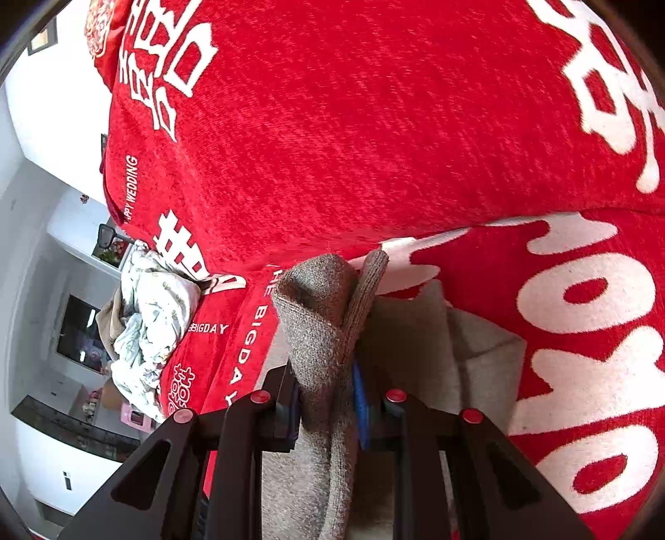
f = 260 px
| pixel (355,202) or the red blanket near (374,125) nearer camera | The red blanket near (374,125). |
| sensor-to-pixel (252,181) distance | 25.7 cm. |
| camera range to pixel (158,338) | 70.1 cm. |
